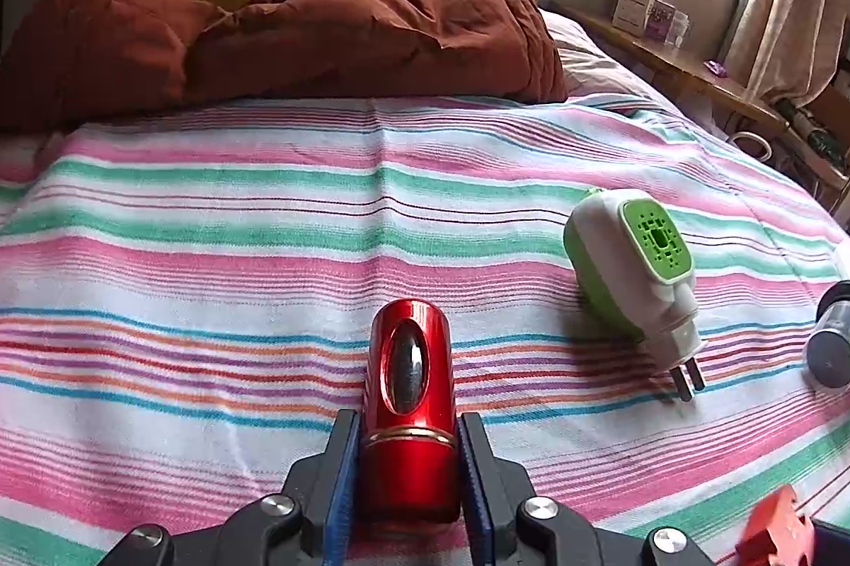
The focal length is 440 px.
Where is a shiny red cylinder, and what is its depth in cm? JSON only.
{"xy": [408, 457], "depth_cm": 10.0}
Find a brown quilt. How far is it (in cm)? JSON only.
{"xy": [427, 7], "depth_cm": 29.0}
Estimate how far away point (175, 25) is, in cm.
21.3
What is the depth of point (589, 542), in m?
0.066
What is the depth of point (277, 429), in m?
0.119
